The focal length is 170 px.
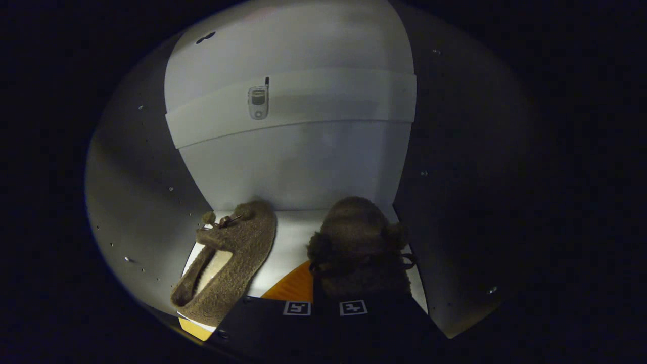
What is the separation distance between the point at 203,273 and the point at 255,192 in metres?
0.17

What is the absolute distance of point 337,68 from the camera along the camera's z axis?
0.13m

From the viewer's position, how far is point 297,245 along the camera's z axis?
0.21 m

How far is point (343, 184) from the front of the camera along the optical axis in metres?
0.23

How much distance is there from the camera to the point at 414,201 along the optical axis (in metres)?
0.19

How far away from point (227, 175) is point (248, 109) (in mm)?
121

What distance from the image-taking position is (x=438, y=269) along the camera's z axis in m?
0.12

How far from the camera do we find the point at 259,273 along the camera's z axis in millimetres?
169

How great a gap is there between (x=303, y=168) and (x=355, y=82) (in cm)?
13.8

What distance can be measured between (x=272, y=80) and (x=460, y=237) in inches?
9.84

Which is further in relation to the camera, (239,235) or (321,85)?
(239,235)

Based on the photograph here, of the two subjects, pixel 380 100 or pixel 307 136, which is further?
pixel 307 136

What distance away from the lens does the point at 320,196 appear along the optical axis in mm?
250

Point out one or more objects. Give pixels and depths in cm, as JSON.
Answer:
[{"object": "shoe cabinet", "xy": [293, 167], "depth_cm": 21.3}]

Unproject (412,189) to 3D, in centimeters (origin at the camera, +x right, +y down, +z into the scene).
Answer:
(10.8, 0.1, 19.3)

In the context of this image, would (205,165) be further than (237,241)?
Yes

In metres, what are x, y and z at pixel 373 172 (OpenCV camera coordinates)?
(0.062, -0.026, 0.219)

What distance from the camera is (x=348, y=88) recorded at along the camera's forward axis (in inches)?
5.65
